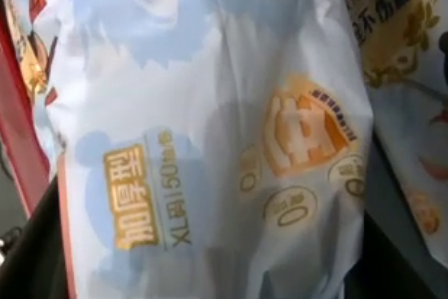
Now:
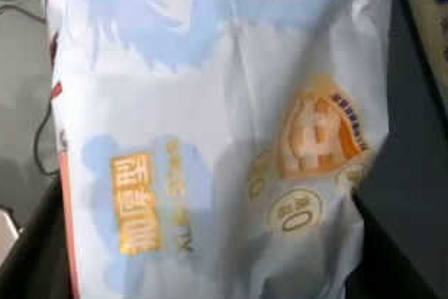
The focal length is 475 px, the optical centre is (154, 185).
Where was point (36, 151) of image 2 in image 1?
[1, 159]
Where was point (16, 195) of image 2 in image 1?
out of view
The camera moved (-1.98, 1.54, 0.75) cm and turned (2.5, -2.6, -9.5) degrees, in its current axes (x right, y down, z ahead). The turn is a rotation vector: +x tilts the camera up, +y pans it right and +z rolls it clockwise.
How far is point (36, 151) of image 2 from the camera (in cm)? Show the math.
Match in image 1: (1, 159)
Lens distortion: small
With the camera's turn undone = (1, 159) rotated by (-2.5, 2.6, 9.5) degrees = (29, 157)
Disparity in x = 29 − 36 = -7 px, too small to triangulate
Estimated depth ≈ 120.1 cm
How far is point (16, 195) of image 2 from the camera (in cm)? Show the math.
Match in image 1: out of view, so can't triangulate
Estimated depth ≈ 118.0 cm
